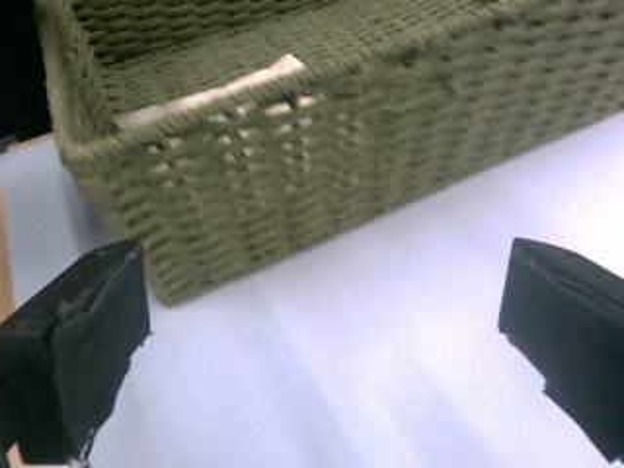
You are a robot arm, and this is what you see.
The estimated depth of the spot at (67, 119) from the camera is 152 millimetres.
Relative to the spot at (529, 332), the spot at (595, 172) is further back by 203 millimetres.
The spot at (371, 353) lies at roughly 220 millimetres from the camera.
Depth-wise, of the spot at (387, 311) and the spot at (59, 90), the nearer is the spot at (59, 90).
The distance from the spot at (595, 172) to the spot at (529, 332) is 256 millimetres.
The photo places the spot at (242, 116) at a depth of 159 millimetres.
